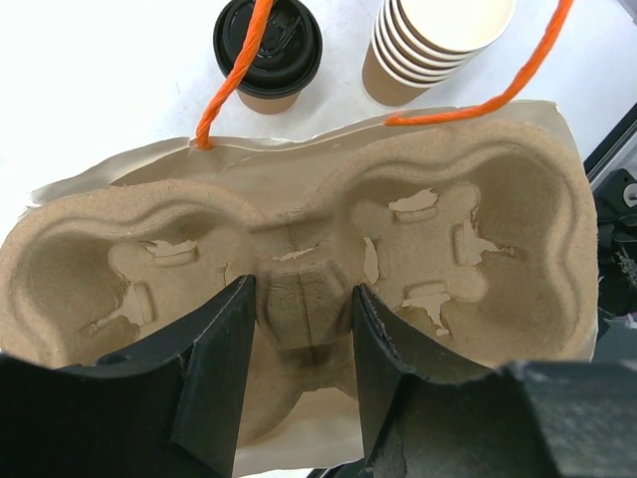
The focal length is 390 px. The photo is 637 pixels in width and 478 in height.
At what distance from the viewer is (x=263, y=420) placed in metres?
0.149

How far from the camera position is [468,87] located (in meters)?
0.435

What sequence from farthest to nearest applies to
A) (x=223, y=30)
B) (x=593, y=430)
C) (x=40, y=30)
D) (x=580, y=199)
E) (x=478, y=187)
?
(x=40, y=30)
(x=223, y=30)
(x=478, y=187)
(x=580, y=199)
(x=593, y=430)

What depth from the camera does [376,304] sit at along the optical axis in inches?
4.49

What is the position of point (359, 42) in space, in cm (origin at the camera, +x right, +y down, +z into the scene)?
(4.7, -21.7, 42.0)

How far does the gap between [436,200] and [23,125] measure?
0.407 m

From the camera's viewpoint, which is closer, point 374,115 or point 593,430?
point 593,430

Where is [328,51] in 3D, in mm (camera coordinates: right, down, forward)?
(13, -205, 415)

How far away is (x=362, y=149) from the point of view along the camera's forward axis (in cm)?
13.0

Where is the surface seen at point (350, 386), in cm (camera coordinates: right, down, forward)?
(1.3, 5.5, 15.0)

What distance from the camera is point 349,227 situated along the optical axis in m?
0.157

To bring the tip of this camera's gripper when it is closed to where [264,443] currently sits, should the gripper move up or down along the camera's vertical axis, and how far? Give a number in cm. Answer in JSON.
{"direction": "down", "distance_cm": 6.4}

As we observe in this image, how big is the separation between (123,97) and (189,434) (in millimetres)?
402

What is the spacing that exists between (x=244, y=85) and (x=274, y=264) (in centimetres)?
22.6

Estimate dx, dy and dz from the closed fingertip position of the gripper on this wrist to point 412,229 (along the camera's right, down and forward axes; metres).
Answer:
(0.047, -0.023, 0.022)

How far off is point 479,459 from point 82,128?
17.52 inches

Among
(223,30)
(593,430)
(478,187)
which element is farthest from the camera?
(223,30)

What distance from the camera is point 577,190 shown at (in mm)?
132

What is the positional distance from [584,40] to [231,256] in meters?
0.520

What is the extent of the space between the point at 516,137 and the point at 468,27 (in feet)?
0.619

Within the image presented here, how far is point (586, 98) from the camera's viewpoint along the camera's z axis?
455 mm

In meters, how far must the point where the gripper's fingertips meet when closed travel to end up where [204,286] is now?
0.046

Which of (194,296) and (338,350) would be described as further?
(194,296)

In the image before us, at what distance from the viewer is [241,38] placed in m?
0.305

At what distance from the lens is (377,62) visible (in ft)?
1.103

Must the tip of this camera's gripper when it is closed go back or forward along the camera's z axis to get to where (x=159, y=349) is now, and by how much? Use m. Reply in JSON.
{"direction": "back", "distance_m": 0.069}

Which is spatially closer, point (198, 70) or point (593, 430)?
point (593, 430)
